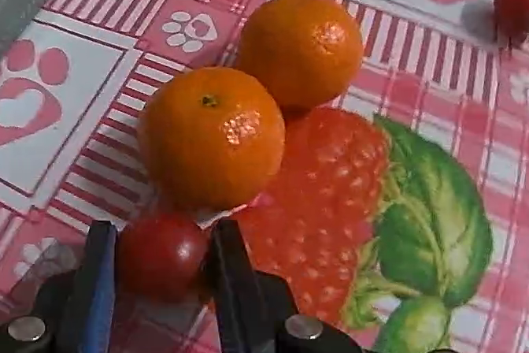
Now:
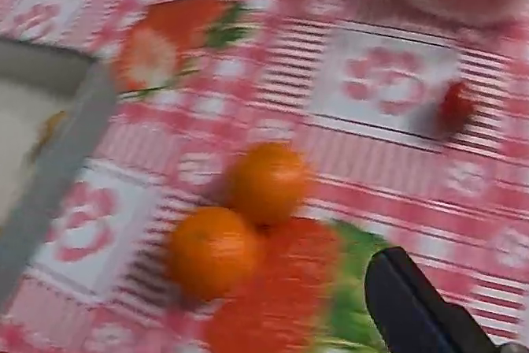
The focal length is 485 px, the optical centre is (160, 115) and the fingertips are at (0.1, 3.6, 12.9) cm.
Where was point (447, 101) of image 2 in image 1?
[502, 2]
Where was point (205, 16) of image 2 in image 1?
out of view
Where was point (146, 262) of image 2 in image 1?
[108, 153]
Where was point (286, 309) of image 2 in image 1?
[319, 233]
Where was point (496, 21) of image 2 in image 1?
out of view
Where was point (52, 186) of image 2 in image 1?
out of view
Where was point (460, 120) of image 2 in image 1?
[522, 25]
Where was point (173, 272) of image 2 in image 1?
[151, 164]
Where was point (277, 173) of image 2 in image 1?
[321, 32]
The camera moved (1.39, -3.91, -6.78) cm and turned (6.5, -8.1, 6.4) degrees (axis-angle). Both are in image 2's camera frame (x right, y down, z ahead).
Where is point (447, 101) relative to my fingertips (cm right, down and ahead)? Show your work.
In image 1: (502, 2)
Lens distortion: too large to triangulate
Estimated depth ~ 19.7 cm
Right of the camera ~ 13.3 cm
Down from the camera ~ -0.7 cm
Offset = (right, down, depth) - fingertips = (13.3, -0.7, 19.7) - (0.1, 3.6, 12.9) = (13.2, -4.3, 6.8) cm
Would closing now pinch that exact spot? no
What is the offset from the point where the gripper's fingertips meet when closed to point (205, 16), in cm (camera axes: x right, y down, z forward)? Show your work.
In image 1: out of view, so can't triangulate
Estimated depth ~ 30.1 cm
Right of the camera = (x - centre x) * depth / focal length = (205 - 160) * 30.1 / 485 = 2.8 cm
Down from the camera = (y - centre y) * depth / focal length = (16 - 115) * 30.1 / 485 = -6.1 cm
Offset = (right, down, depth) - fingertips = (2.8, -6.1, 30.1) - (0.1, 3.6, 12.9) = (2.7, -9.7, 17.2) cm
Would closing now pinch that exact spot? no
